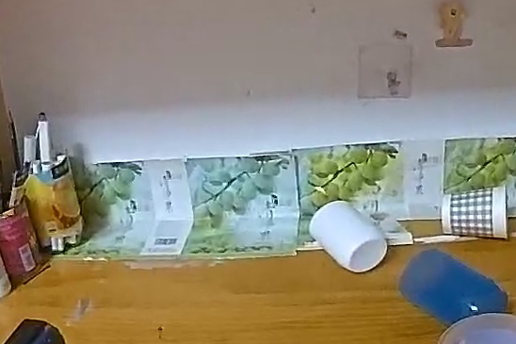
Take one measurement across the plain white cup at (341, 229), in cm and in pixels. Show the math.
Real span ≈ 9.7 cm
Edge pixels: (319, 209), (378, 262)
Span in pixels = sqrt((378 - 319)^2 + (262 - 209)^2) = 79 px
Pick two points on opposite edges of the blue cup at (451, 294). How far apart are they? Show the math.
Real span ≈ 6.2 cm
Edge pixels: (437, 318), (469, 266)
Span in pixels = sqrt((469 - 437)^2 + (318 - 266)^2) = 61 px
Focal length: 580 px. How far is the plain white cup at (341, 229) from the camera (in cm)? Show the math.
Depth = focal length * real span / span in pixels = 580 * 9.7 / 79 = 71.2 cm
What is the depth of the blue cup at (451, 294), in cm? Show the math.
Depth = focal length * real span / span in pixels = 580 * 6.2 / 61 = 59.0 cm
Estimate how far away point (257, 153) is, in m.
0.792
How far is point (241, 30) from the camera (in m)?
0.732
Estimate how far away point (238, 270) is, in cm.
69.8
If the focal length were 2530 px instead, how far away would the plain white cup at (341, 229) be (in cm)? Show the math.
Depth = focal length * real span / span in pixels = 2530 * 9.7 / 79 = 310.6 cm
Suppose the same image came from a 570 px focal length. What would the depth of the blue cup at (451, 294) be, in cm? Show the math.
Depth = focal length * real span / span in pixels = 570 * 6.2 / 61 = 57.9 cm
